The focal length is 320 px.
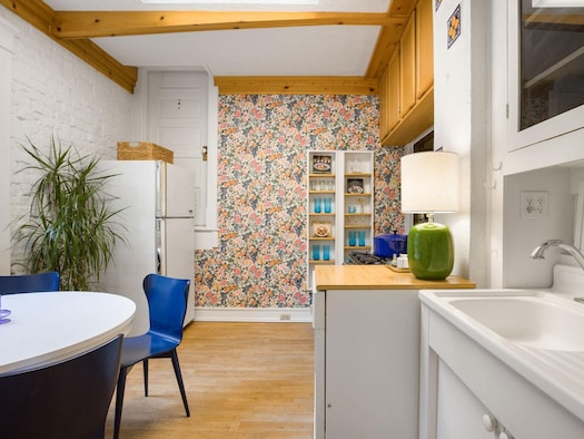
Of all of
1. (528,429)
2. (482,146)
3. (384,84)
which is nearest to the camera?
(528,429)

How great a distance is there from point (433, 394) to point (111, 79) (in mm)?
3986

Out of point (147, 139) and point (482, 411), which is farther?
point (147, 139)

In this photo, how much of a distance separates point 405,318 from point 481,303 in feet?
1.02

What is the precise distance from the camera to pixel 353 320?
138cm

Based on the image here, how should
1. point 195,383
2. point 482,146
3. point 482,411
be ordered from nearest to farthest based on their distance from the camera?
point 482,411 → point 482,146 → point 195,383

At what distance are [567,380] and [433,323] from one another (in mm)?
650

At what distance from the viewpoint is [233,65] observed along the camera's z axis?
3.47m

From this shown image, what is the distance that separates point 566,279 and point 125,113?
4208 millimetres

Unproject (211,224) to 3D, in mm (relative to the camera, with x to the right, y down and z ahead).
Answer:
(-949, 58, 3887)

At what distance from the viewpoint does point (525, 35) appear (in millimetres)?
1155

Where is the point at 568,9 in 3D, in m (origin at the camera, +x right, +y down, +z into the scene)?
(0.85, -0.64, 0.95)

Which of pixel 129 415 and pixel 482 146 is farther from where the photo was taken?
pixel 129 415

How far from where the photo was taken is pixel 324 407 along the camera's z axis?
140 cm

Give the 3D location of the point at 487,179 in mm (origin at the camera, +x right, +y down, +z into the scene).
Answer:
(887, -179, 1426)

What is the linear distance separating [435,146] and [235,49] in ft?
7.43

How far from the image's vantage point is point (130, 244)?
311 centimetres

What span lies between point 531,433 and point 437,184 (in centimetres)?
98

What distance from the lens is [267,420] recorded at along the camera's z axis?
1.95 metres

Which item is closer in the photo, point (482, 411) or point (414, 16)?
point (482, 411)

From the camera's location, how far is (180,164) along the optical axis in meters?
3.96

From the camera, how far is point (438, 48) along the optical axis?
1757 mm

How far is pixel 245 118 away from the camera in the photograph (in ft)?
12.6
